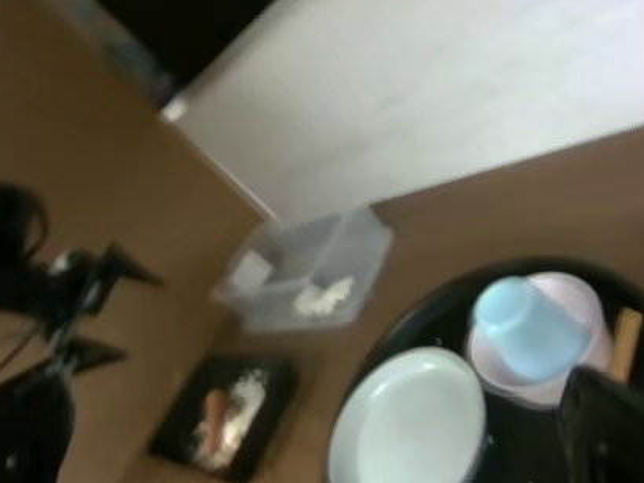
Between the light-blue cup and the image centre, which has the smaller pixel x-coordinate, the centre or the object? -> The centre
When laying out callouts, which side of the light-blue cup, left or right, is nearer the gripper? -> Left
